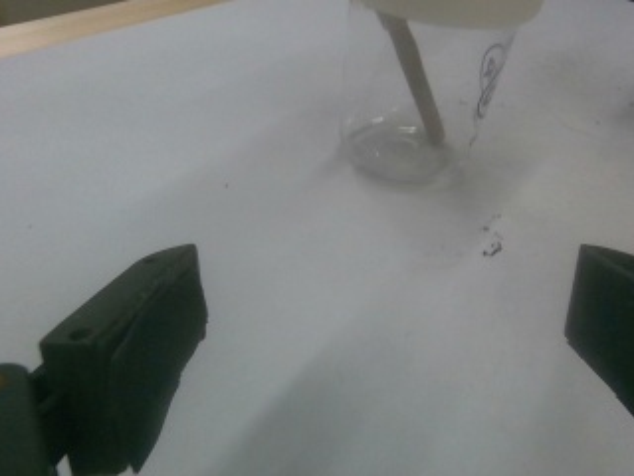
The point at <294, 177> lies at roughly 217 millimetres from the camera.
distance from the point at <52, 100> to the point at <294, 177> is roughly 154 millimetres
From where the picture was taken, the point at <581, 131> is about 258 millimetres away.
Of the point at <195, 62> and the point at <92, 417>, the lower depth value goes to the point at <92, 417>.
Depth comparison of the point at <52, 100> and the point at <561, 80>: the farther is the point at <561, 80>.
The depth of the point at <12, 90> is 258 millimetres.
